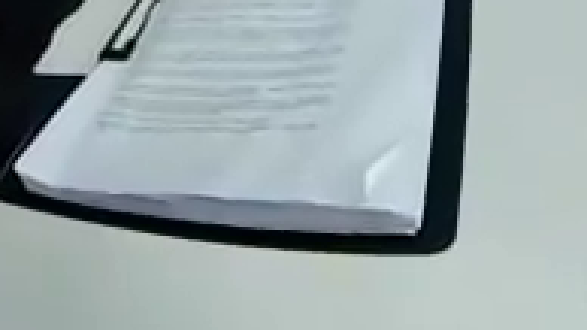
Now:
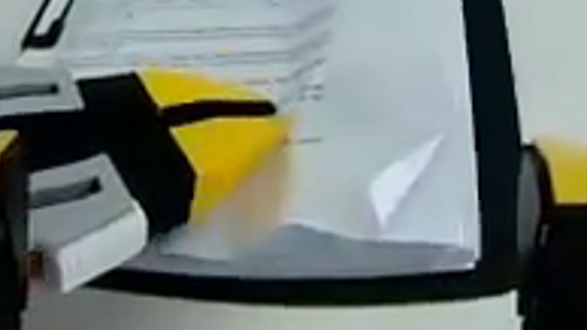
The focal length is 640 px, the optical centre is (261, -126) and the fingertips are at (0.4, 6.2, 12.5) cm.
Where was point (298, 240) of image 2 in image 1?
[293, 206]
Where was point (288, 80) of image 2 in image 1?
[305, 96]
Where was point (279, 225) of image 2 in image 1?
[283, 196]
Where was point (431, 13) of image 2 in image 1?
[417, 56]
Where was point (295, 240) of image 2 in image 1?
[291, 206]
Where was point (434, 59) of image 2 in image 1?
[413, 88]
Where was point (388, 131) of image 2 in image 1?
[371, 135]
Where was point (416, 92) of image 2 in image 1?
[396, 110]
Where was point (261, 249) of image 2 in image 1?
[267, 210]
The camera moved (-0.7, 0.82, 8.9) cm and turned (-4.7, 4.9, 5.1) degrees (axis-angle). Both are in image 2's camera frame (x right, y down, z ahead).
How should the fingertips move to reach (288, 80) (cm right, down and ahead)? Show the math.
Same point in image 1: (305, 96)
Lens distortion: too large to triangulate
Estimated depth ≈ 22.8 cm
Right of the camera ≈ 1.0 cm
Down from the camera ≈ 7.6 cm
From the fingertips = (right, down, depth) - fingertips = (1.0, 7.6, 22.8) - (0.4, 6.2, 12.5) = (0.6, 1.4, 10.3) cm
If I closed now, would that point be between the fingertips? no
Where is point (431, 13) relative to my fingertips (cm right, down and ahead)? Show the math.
Same point in image 1: (417, 56)
Lens distortion: significant, but it mostly cancels in the depth
Corrected for the turn = (417, 56) rotated by (4.7, -4.9, -5.1) degrees = (370, -14)
Disparity in x = 370 - 431 = -61 px
Pixels from centre = 370 - 261 = 109 px
Depth = (focal length × move right - pixels from centre × move ahead) / disparity = (640 × (-0.7) - 109 × 8.9) / (-61) = (-448 - 970.1) / (-61) = -1418.1 / (-61) = 23.2 cm
Right of the camera ≈ 6.4 cm
Down from the camera ≈ 5.3 cm
From the fingertips = (right, down, depth) - fingertips = (6.4, 5.3, 23.2) - (0.4, 6.2, 12.5) = (6.0, -0.9, 10.7) cm
If I closed now, would that point be between the fingertips? no
